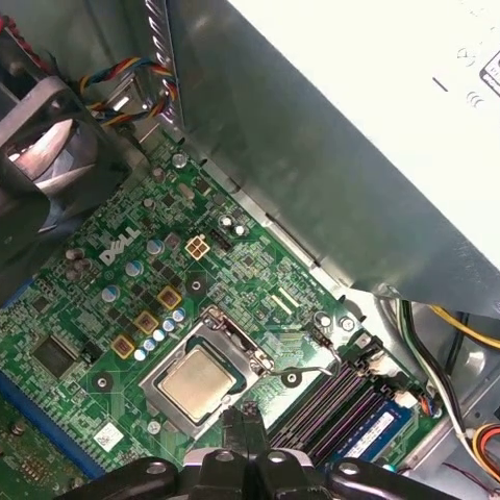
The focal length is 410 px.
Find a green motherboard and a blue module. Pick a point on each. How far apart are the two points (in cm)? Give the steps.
Green motherboard: pixel (172, 249), depth ~ 23.2 cm
Blue module: pixel (383, 426), depth ~ 21.3 cm
Difference in the image plane ~ 14.6 cm
Depth difference = 23.2 - 21.3 = 1.9 cm
Straight-line distance = sqrt(difference in the image plane**2 + depth difference**2) = sqrt(14.6**2 + 1.9**2) = 14.7 cm
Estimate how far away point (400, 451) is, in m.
0.237
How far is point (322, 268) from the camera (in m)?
0.242
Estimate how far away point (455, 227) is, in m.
0.094
